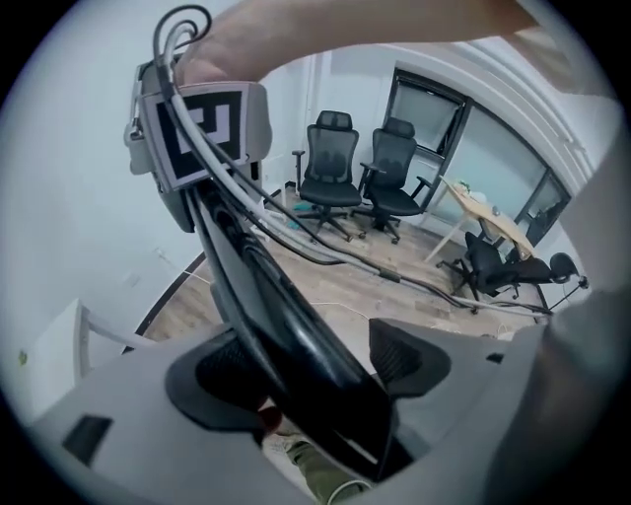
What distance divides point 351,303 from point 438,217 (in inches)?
85.05

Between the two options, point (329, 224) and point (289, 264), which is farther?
point (329, 224)

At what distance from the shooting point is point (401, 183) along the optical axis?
143.3 cm

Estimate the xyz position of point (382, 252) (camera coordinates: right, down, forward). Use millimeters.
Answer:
(702, 27, 1441)

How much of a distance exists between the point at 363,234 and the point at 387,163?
0.80m

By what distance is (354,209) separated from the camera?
1772 mm

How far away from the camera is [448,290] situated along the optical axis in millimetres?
1180

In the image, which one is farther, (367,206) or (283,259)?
(367,206)

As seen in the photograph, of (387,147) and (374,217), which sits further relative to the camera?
(374,217)

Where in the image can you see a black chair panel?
(295, 345)

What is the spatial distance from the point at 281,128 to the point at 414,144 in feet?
5.01

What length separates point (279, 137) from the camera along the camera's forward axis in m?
1.54

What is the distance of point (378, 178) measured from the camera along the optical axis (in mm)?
1434

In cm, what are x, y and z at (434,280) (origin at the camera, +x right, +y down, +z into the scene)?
(123.0, 30.9, 125.6)

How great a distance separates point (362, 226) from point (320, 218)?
537 mm

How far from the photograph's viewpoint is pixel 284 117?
1.44 meters

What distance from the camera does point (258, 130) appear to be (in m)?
0.10

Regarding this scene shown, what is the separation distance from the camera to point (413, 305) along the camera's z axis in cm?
107.7
